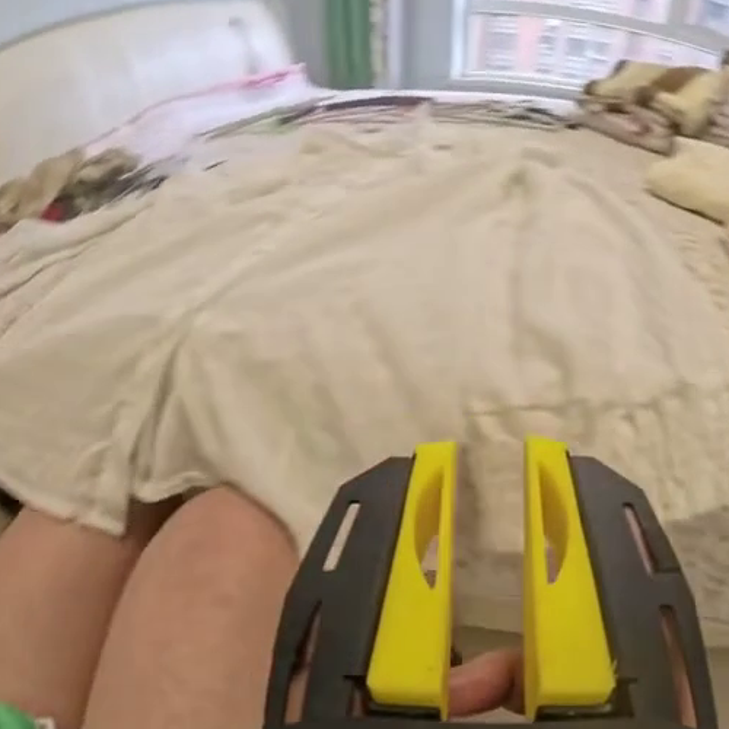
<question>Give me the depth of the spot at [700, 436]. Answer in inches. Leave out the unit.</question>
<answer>6.7</answer>
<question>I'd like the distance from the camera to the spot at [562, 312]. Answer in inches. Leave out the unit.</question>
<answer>10.2</answer>
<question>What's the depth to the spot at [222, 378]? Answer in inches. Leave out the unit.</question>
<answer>12.0</answer>
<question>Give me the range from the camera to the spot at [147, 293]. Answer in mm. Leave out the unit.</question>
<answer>418</answer>
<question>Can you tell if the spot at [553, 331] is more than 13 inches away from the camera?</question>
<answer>no</answer>
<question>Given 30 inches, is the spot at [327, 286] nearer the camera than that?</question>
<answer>yes</answer>
